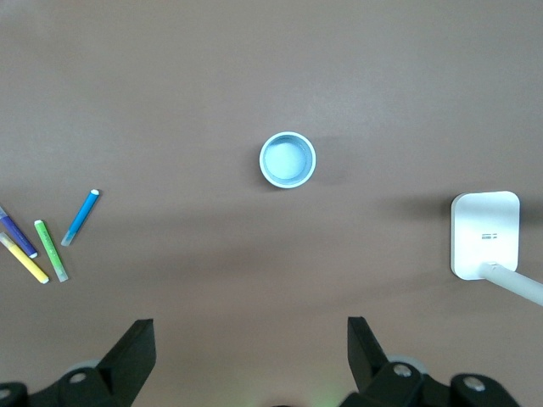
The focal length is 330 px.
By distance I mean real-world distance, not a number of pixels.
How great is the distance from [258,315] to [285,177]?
287mm

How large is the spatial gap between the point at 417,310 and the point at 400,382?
630mm

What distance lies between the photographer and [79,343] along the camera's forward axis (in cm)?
69.9

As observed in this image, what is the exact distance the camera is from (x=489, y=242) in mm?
609

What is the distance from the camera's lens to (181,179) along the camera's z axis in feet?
2.085

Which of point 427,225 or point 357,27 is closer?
point 357,27

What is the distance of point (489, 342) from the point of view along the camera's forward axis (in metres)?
0.657

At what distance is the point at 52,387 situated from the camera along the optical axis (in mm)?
102

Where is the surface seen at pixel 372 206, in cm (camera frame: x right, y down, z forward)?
(18.8, 0.3, 62.7)

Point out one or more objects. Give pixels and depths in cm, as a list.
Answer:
- purple marker [17,231]: 65.4 cm
- blue cup [288,158]: 60.8 cm

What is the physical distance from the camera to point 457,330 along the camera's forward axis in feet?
2.152

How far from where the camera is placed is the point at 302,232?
2.101 ft

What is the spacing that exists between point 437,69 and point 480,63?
0.249 ft

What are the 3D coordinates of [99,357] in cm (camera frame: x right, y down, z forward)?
(-37.5, 32.9, 70.1)

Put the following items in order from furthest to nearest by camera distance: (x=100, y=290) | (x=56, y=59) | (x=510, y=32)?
1. (x=100, y=290)
2. (x=56, y=59)
3. (x=510, y=32)

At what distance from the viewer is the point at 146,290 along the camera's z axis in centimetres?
67.3

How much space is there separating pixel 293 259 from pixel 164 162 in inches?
12.39

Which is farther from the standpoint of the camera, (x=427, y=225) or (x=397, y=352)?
(x=397, y=352)
